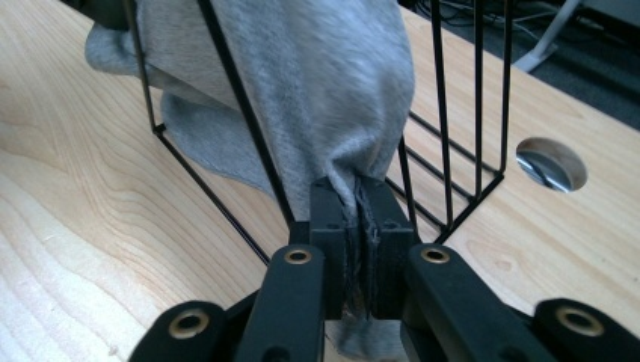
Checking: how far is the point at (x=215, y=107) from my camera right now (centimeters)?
23 centimeters

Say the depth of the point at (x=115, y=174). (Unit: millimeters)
215 millimeters

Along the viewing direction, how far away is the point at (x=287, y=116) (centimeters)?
10 centimeters

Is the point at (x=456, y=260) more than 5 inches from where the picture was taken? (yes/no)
no

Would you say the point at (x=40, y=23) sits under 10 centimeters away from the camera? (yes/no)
no

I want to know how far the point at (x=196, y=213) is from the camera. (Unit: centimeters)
20 centimeters

